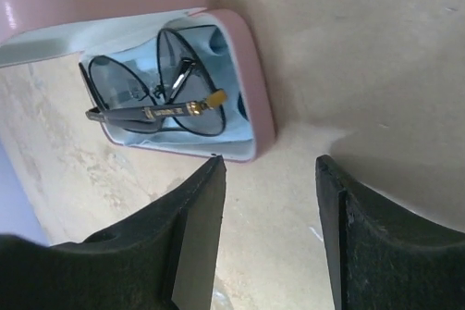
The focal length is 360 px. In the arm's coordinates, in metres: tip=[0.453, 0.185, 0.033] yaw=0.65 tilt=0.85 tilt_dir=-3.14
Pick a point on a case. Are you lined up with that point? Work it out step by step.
Case: pixel (47, 16)
Spot straight below the gripper: (293, 141)
Error right in the image ≈ -0.024 m
Error up in the image ≈ 0.061 m
Image right, in the arm's axes = (cos(yaw), sin(yaw)) = (cos(0.65), sin(0.65)) = (0.796, 0.605)
Image up, in the arm's axes = (-sin(yaw), cos(yaw)) = (-0.605, 0.796)
Move = error right * image right + error up * image up = -0.024 * (0.796, 0.605) + 0.061 * (-0.605, 0.796) = (-0.056, 0.034) m
Goal = tip + move = (0.453, 0.185) + (-0.056, 0.034) = (0.397, 0.219) m
Length of the move = sqrt((-0.056)^2 + 0.034^2) = 0.066 m
Lined up (within 0.02 m)? 0.066 >= 0.02, so no
